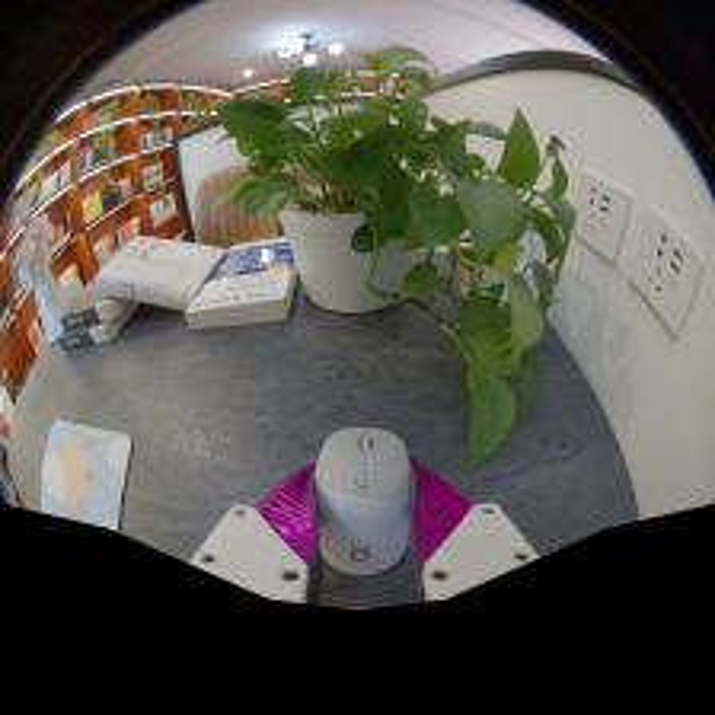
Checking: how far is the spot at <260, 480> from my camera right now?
Its depth is about 7 in.
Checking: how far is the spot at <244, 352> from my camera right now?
Its depth is about 11 in.
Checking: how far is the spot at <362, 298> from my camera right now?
Its depth is about 12 in.
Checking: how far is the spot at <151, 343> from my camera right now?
Its depth is about 12 in.
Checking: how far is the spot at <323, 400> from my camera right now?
Its depth is about 10 in.
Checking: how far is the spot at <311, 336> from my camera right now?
Its depth is about 12 in.
